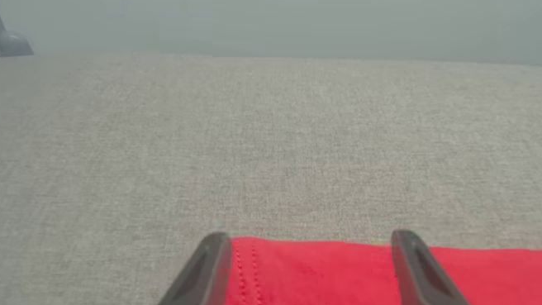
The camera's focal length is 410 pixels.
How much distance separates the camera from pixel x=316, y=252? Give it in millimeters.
About 147 mm.
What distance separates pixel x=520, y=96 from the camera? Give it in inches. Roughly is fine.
I'd say 10 in.
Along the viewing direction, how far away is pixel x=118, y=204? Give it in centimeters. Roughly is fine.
Around 18 cm.
